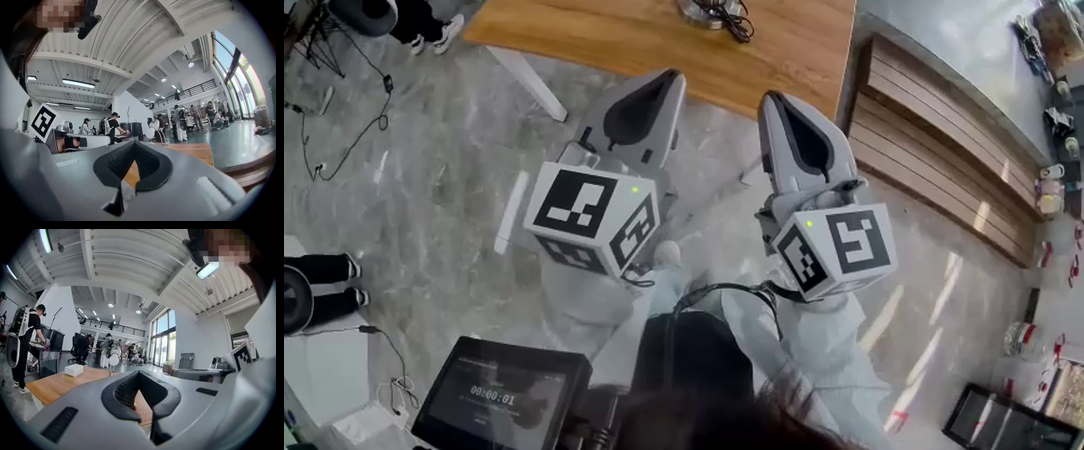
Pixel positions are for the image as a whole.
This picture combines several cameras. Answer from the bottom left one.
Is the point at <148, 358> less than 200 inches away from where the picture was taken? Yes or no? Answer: no
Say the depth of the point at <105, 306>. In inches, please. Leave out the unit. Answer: 255
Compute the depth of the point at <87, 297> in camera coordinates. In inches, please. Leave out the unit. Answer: 218
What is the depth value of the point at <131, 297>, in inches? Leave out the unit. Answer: 223
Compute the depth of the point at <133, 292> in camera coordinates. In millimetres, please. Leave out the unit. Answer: 1474
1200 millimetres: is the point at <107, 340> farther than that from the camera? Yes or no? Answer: yes
